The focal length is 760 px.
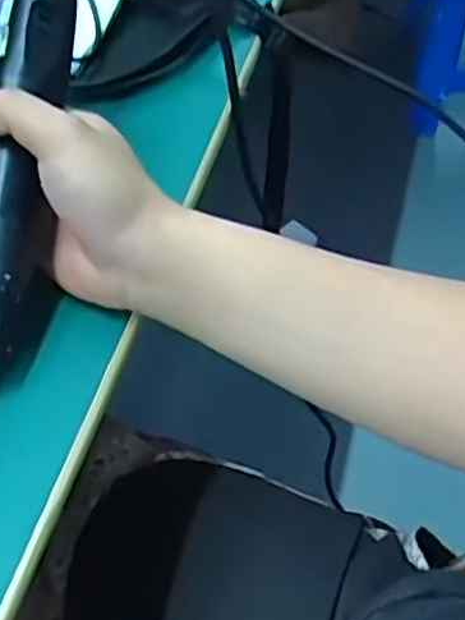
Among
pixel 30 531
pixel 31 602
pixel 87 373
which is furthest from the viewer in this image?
pixel 31 602

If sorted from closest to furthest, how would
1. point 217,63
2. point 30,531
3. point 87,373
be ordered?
point 30,531 → point 87,373 → point 217,63

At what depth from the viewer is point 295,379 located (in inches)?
15.27

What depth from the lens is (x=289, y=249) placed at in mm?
380

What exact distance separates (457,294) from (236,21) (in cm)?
27.1

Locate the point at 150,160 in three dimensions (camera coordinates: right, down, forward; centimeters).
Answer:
(-5.6, -10.2, 51.9)

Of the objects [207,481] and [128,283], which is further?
[207,481]

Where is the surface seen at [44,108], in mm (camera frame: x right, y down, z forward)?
(-88, -95, 359)

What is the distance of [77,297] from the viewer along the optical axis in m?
0.401

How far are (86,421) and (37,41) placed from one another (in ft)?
0.629

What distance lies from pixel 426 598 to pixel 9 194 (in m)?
0.324

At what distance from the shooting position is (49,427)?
0.371 meters

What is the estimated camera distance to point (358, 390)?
1.250 ft

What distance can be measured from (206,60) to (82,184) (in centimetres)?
18.1

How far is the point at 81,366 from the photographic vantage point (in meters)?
0.389

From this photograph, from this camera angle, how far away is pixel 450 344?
1.164ft

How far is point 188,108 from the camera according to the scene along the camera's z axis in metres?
0.503

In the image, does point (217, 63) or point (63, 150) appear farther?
point (217, 63)

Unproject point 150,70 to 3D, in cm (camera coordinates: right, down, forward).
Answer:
(-5.4, -15.7, 49.6)

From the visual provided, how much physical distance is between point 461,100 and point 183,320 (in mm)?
1184

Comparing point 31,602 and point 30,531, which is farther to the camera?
point 31,602

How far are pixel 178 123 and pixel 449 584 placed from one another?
34.0 cm

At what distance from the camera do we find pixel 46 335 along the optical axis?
1.296 ft
